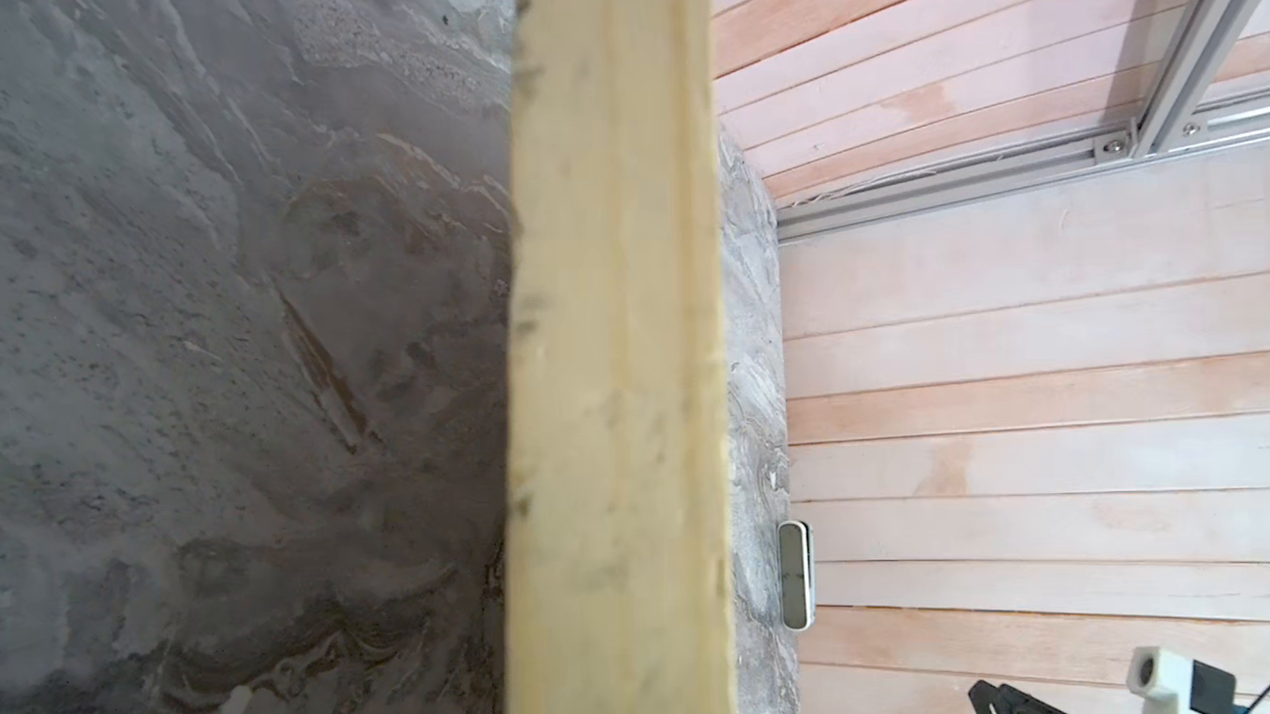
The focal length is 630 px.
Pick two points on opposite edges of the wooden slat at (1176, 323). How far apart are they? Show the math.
Actual span ≈ 7.0 cm
Endpoints: (1172, 286), (1180, 359)
Span in the image = √((1180 − 1172)² + (359 − 286)²) = 73 px
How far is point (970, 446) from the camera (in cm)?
71.3
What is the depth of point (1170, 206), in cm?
63.6
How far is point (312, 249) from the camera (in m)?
0.20
